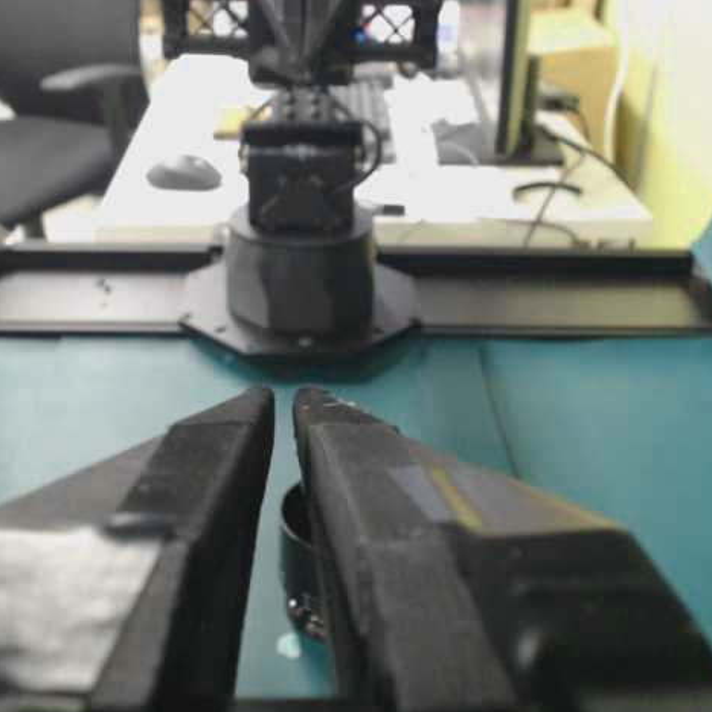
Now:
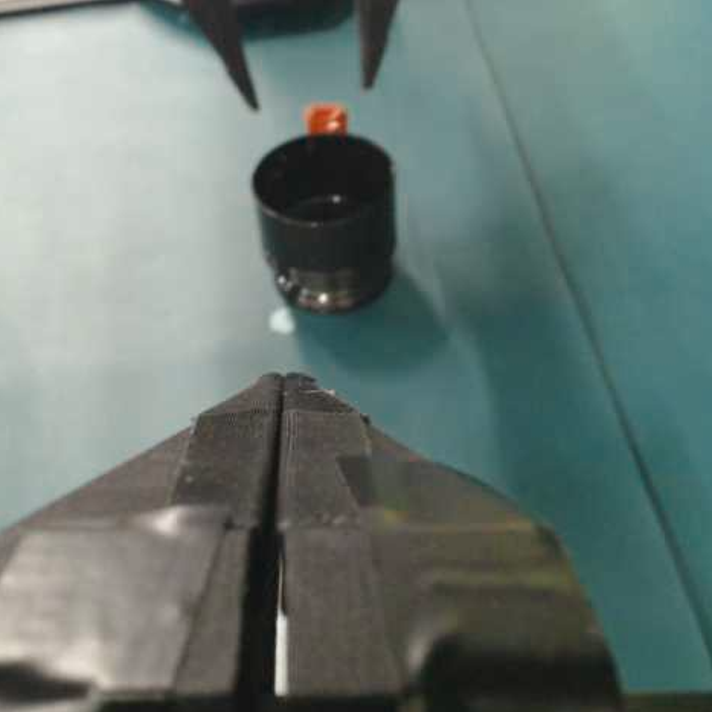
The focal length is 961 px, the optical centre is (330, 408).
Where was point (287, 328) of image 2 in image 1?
[293, 653]
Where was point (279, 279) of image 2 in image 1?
[291, 602]
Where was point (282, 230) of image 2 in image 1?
[300, 554]
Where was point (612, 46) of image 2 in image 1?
[616, 428]
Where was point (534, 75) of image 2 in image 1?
[544, 445]
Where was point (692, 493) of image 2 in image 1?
out of view
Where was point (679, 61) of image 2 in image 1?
[677, 449]
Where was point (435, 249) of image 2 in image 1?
hidden
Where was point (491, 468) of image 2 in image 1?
out of view
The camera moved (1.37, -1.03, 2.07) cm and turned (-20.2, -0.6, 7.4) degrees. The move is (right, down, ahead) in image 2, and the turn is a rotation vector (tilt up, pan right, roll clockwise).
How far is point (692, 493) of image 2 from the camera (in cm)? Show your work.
In image 1: out of view, so can't triangulate
Depth by eye ≈ 41.7 cm
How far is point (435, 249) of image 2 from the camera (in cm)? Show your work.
In image 1: hidden, so can't triangulate
Depth by eye ≈ 54.0 cm
